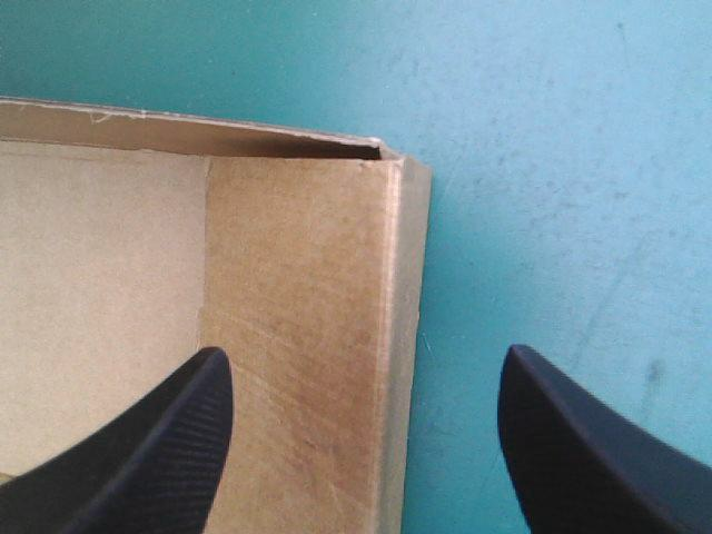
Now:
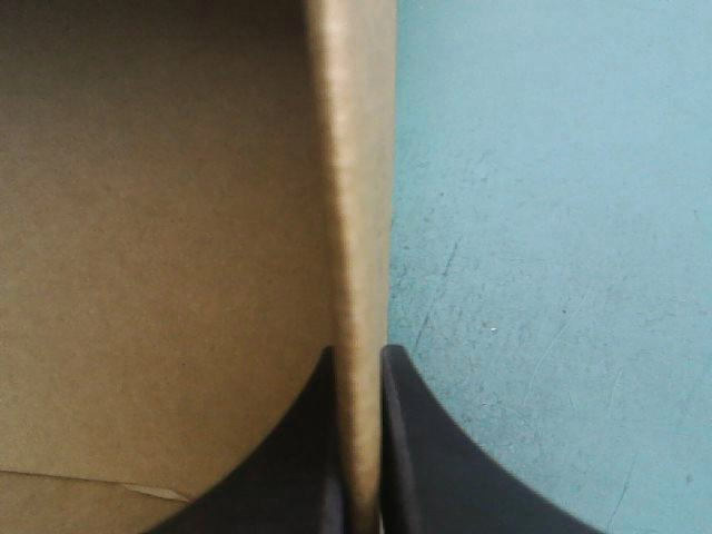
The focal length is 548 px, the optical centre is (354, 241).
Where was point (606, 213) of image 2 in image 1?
[469, 59]
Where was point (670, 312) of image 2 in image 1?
[564, 202]
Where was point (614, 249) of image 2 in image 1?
[481, 118]
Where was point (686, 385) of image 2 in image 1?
[585, 307]
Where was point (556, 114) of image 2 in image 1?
out of view
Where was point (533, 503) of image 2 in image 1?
on the gripper
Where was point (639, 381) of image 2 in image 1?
[515, 309]
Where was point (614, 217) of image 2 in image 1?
[481, 64]
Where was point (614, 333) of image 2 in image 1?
[481, 246]
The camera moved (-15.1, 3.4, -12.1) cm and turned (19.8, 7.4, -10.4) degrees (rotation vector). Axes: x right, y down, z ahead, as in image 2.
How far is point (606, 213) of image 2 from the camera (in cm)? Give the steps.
In image 1: (469, 59)
Lens distortion: small
Without the rotation = (469, 59) rotated by (-19.8, -7.4, 10.4) degrees = (405, 271)
Disparity in x = 405 - 606 = -201 px
Pixels from centre = 405 - 354 = 51 px
Depth = (focal length * move right - pixels from centre * move ahead) / disparity = (548 * (-15.1) - 51 * (-12.1)) / (-201) = (-8274.8 - (-617.1)) / (-201) = -7657.7 / (-201) = 38.1 cm
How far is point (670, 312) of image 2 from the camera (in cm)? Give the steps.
In image 1: (564, 202)
Lens distortion: small
Without the rotation = (564, 202) rotated by (-19.8, -7.4, 10.4) degrees = (480, 425)
Disparity in x = 480 - 670 = -190 px
Pixels from centre = 480 - 354 = 126 px
Depth = (focal length * move right - pixels from centre * move ahead) / disparity = (548 * (-15.1) - 126 * (-12.1)) / (-190) = (-8274.8 - (-1524.6)) / (-190) = -6750.2 / (-190) = 35.5 cm
